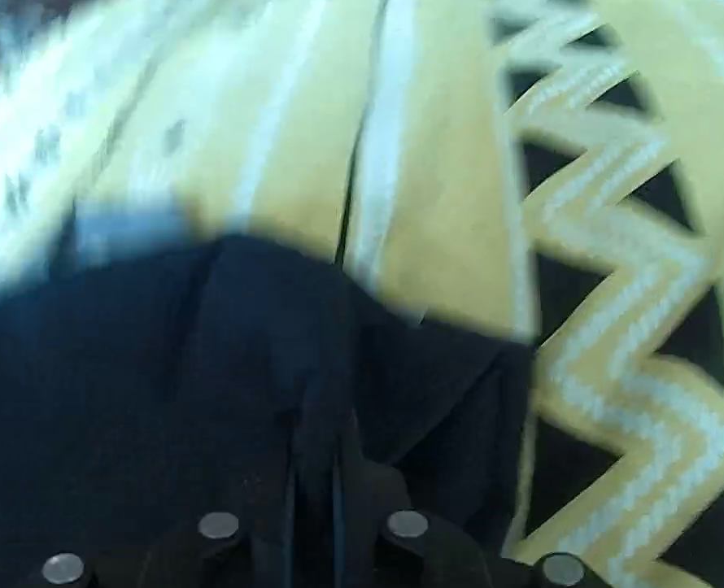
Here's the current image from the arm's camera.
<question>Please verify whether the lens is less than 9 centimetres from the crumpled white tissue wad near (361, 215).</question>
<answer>Not found</answer>
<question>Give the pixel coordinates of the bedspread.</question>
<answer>(685, 196)</answer>
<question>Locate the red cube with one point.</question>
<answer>Not found</answer>
